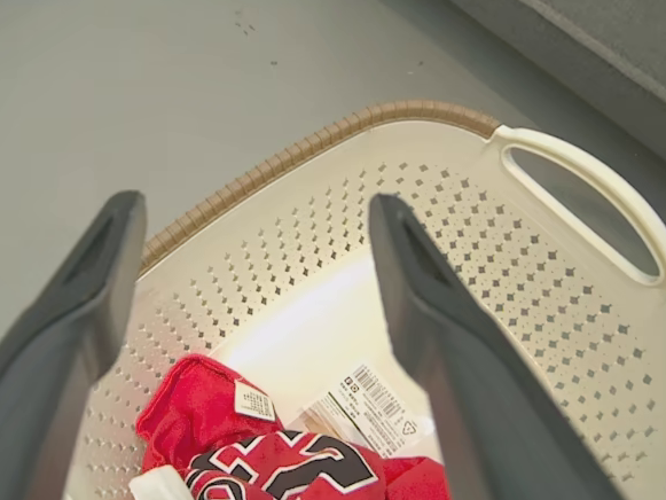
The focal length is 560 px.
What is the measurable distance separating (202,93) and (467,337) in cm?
47.0

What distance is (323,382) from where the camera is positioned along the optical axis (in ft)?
1.33

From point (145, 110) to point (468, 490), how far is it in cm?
48.3

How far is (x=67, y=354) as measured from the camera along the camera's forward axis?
71 mm

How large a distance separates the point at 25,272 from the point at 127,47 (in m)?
0.24

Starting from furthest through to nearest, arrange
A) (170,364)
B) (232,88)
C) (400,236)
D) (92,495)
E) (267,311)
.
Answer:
1. (232,88)
2. (267,311)
3. (170,364)
4. (92,495)
5. (400,236)

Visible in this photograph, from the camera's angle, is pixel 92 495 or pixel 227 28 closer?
pixel 92 495

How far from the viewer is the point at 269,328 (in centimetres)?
41.2

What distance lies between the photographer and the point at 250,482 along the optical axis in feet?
1.06

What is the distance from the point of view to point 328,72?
51.9 cm

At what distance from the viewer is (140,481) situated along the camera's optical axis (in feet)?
0.93

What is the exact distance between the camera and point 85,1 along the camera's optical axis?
541 millimetres

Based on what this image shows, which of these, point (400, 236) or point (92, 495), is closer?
point (400, 236)

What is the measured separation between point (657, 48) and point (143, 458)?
40.0cm

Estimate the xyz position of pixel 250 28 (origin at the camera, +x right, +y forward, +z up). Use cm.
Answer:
(-7.9, 53.6, 22.1)

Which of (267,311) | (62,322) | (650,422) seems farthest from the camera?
(267,311)

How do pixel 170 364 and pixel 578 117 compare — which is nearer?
pixel 170 364

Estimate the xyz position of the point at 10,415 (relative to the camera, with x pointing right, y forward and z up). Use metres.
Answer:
(-0.037, 0.063, -0.020)

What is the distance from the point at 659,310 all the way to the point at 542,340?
94mm

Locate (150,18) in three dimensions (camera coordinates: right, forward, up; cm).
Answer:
(-18.4, 53.6, 23.7)

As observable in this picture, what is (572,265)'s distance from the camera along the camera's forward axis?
33.8 centimetres

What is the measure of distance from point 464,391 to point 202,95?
18.67 inches

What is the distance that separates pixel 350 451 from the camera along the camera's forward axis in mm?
354
